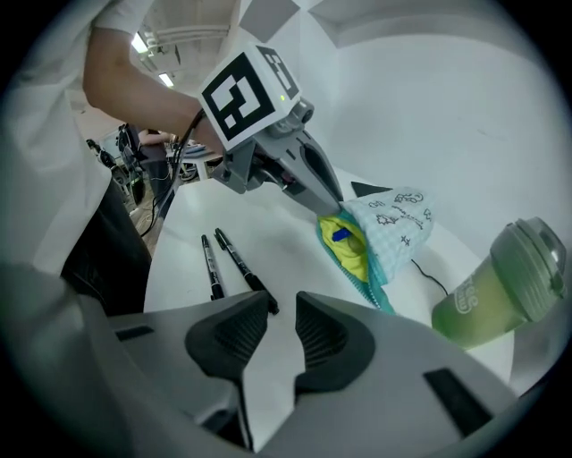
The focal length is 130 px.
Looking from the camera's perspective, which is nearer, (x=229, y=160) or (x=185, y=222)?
(x=229, y=160)

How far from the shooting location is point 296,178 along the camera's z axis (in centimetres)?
12.2

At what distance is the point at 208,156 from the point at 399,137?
4.071ft

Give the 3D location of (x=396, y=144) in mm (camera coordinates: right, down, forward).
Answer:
(371, -274, 337)

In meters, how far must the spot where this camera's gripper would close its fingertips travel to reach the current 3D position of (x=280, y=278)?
0.043

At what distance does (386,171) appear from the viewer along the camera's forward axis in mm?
402

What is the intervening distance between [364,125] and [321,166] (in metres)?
0.470

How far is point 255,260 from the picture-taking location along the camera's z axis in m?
0.166

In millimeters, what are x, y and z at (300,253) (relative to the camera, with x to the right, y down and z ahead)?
(20, 38, 179)

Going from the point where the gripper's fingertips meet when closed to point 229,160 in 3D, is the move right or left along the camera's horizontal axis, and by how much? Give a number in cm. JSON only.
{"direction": "left", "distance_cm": 5.0}

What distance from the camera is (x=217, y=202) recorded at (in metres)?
0.273

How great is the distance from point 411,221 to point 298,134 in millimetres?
179

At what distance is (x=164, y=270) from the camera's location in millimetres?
140

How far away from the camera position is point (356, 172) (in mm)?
511

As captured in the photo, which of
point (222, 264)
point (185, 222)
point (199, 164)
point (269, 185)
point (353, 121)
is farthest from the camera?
point (199, 164)

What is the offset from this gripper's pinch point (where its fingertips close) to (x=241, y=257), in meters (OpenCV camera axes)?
(-0.051, -0.012, 0.062)

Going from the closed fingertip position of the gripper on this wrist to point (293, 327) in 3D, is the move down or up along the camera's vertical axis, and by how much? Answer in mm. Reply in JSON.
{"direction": "down", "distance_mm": 43}

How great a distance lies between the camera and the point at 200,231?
202mm

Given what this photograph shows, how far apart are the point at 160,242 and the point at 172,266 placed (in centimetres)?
6.5

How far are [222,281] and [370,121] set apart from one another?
644mm

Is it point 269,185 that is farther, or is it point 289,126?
point 269,185

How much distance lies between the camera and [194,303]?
116 mm

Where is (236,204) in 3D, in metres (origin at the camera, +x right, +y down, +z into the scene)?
(-0.103, -0.044, 0.268)

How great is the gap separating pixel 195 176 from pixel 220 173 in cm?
267.5

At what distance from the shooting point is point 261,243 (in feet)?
0.621

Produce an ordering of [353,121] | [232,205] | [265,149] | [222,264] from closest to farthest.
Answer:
[265,149], [222,264], [232,205], [353,121]

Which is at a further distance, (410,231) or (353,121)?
(353,121)
